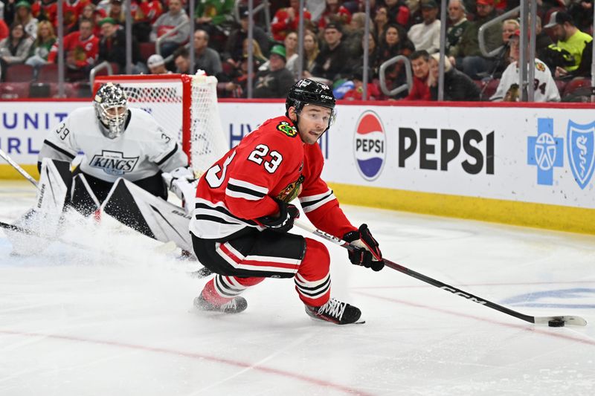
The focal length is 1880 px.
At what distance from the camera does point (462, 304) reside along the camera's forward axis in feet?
23.3

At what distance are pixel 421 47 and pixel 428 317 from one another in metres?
6.59

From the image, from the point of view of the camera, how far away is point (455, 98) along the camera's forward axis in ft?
41.2

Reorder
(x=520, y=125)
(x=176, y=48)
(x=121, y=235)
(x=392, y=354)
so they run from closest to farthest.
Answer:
1. (x=392, y=354)
2. (x=121, y=235)
3. (x=520, y=125)
4. (x=176, y=48)

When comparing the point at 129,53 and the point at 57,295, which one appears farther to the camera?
the point at 129,53

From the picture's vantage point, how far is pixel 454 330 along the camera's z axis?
245 inches

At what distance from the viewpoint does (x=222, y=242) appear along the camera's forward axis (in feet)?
19.7

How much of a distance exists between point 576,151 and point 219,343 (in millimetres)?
5376

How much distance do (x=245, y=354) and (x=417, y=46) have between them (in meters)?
7.80

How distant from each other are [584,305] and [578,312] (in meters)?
0.23

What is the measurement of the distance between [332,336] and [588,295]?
1.89 meters

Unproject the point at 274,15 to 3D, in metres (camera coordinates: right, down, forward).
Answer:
(-0.19, -1.50, 15.36)

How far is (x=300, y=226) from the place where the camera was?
6.55m

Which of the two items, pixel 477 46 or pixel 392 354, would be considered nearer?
pixel 392 354

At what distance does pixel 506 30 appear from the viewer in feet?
38.8

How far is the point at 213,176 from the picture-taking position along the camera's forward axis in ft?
20.0

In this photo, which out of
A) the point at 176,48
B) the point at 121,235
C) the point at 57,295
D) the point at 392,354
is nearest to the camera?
the point at 392,354

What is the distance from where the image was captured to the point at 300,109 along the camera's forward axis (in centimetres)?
587

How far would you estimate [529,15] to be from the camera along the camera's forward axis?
11.4m

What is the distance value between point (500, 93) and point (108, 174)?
336 cm

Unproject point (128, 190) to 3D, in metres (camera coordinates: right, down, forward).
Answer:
(-0.81, -0.04, 8.94)

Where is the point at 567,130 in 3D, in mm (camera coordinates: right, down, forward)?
(1569, -393, 10883)

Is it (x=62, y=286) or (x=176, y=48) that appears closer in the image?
(x=62, y=286)
